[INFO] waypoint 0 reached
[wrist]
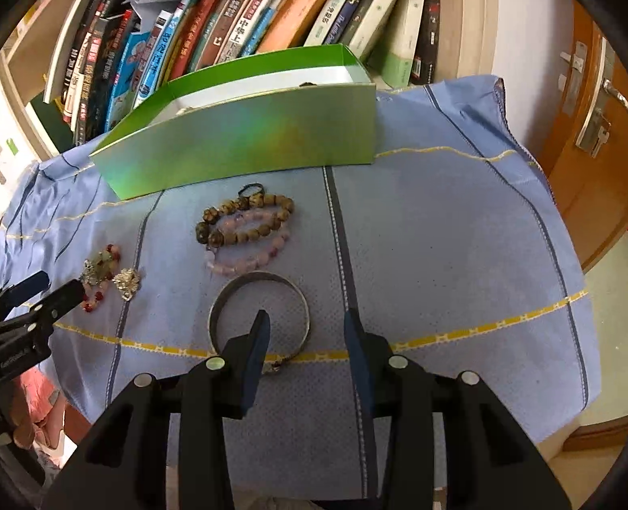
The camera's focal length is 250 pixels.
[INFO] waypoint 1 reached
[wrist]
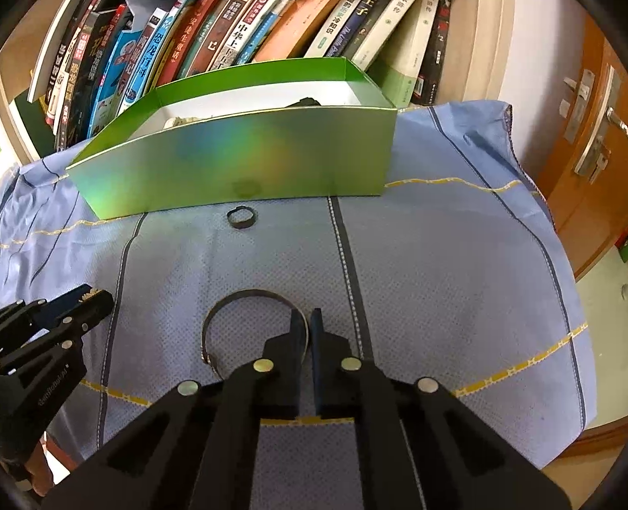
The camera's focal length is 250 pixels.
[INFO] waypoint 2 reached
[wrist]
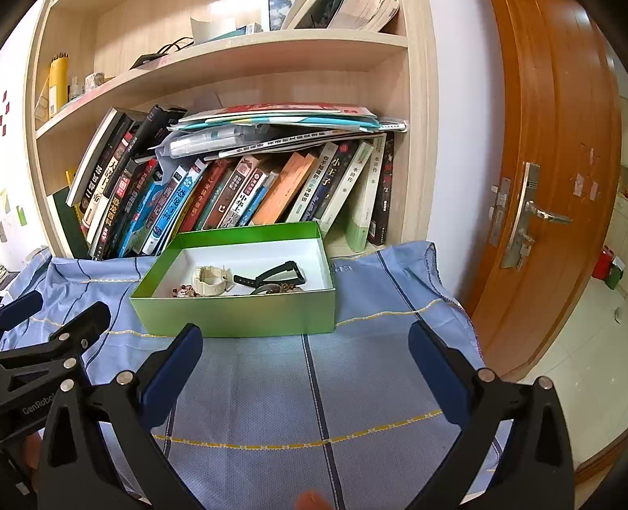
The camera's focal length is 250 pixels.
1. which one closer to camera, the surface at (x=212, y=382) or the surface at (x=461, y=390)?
the surface at (x=461, y=390)
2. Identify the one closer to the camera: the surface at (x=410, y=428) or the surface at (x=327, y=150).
the surface at (x=410, y=428)
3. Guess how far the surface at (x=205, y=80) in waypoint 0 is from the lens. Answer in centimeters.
about 27.7 cm
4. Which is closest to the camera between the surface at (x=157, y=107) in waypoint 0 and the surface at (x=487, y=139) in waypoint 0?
the surface at (x=487, y=139) in waypoint 0
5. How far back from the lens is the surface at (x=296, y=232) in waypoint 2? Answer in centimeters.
about 46.0 cm
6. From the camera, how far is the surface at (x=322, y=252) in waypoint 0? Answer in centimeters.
about 15.7 cm
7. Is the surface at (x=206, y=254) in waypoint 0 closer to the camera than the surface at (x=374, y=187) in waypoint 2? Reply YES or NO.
YES
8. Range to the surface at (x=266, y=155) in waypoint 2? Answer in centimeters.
about 40.1 cm
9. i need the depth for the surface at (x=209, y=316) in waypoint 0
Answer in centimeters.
about 13.6 cm
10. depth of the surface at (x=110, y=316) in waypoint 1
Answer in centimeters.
about 13.0 cm
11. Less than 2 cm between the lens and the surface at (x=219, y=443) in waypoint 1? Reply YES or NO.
NO
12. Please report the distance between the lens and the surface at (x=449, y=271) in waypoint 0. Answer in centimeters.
about 13.7 cm
